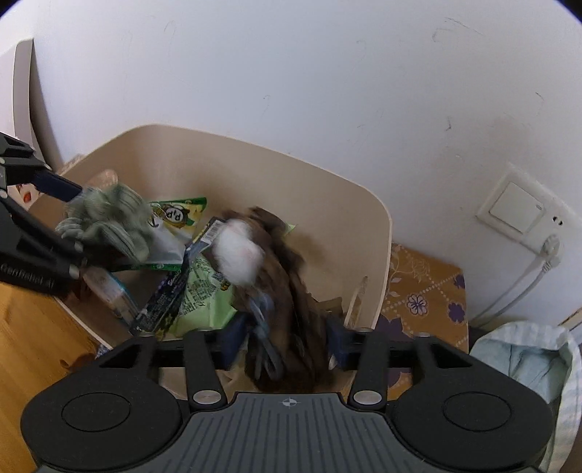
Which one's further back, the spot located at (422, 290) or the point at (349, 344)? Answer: The spot located at (422, 290).
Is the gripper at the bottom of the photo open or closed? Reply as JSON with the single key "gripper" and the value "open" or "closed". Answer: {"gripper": "open"}
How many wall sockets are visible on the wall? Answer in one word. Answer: One
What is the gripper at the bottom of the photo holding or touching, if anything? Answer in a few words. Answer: A dark brown, blurry item
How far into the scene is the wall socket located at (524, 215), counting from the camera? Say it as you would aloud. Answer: Twenty-four centimetres.
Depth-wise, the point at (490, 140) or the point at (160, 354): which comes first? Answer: The point at (160, 354).
